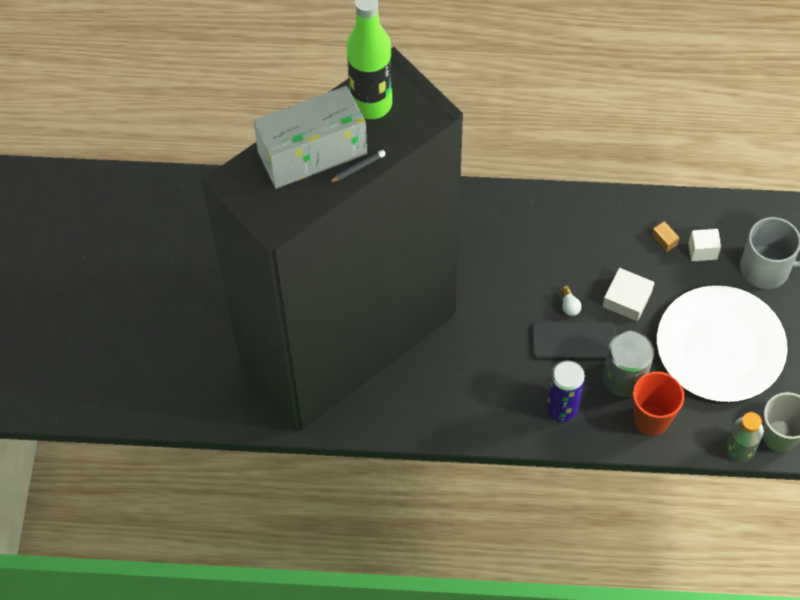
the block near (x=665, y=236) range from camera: 3.04 m
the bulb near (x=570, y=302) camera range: 2.97 m
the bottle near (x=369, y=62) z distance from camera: 2.34 m
